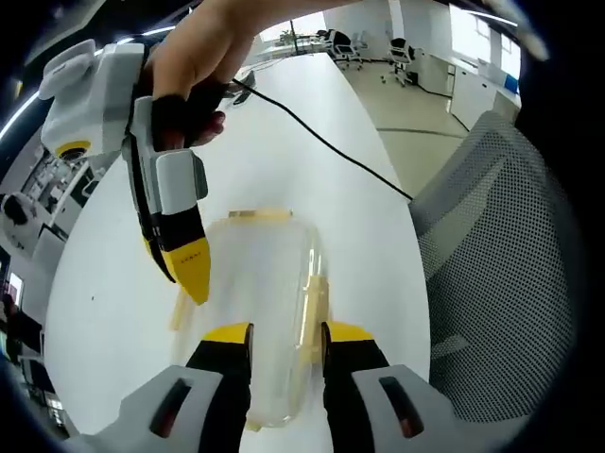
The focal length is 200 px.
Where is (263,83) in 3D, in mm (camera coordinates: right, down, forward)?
(-145, -638, 699)

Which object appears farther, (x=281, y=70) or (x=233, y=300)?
(x=281, y=70)

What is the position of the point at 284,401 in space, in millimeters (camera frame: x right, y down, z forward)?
(-12, 172, 145)

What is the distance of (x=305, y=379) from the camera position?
0.511 feet

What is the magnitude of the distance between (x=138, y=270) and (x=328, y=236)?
329 mm

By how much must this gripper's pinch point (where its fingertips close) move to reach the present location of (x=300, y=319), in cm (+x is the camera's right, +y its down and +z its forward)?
(0.6, 4.3, 6.9)

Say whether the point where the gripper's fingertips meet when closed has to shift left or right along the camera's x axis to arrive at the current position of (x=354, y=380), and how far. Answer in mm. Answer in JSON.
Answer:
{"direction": "right", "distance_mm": 23}

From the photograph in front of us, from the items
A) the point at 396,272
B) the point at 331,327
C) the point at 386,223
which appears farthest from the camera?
the point at 386,223

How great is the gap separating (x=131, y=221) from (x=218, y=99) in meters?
0.42

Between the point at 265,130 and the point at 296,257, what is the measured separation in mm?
326

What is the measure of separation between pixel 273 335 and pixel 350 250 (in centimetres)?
12.7

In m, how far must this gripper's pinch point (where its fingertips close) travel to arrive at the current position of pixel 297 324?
0.08

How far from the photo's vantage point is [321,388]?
0.15m

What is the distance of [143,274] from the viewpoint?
265mm

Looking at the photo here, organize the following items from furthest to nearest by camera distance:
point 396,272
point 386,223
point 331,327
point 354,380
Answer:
point 386,223 > point 396,272 > point 331,327 > point 354,380

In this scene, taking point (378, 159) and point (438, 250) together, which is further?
point (378, 159)

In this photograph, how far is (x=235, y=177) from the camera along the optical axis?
0.34 m

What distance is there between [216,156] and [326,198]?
279 mm

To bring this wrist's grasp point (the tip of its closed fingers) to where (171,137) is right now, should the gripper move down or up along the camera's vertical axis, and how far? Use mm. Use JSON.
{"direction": "up", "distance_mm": 98}

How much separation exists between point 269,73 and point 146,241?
1097 mm

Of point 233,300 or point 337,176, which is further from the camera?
point 337,176

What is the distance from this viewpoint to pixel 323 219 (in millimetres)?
255

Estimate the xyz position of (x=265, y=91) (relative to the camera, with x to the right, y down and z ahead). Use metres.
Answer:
(-0.116, -0.516, 0.613)

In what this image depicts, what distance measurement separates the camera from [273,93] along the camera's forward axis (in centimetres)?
57.3

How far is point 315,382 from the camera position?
152mm

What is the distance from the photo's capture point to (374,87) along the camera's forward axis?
2.38 metres

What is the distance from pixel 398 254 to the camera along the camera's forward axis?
0.687 ft
